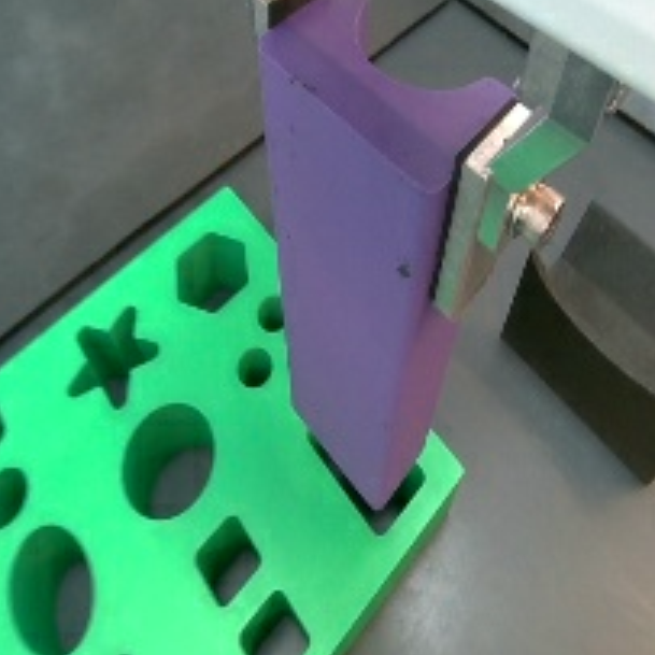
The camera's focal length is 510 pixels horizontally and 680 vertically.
Depth order question: does pixel (37,469) come after pixel (104,224) going away from the camera? Write 1 for yes and 0 for no.
0
Pixel (37,469) to pixel (159,91), how far? In mm, please. Digits only.
242
Please report the distance between the lens and pixel (195,453). In mm, please. Digits only.
338
So how far away from us is pixel (227,340) in this picture? In mm, please. Digits only.
321
How much distance separates the camera from pixel (604,143)? In mm, please. Digits only.
450
Judge whether pixel (159,91) lies more than 1000 mm away from the camera. Write 1 for yes and 0 for no.
0
how far away is pixel (227,340) from pixel (604,143)
In mm, please. Digits only.
368
How far is pixel (566,604) from where the picture was taken? In mm, please. Digits only.
295
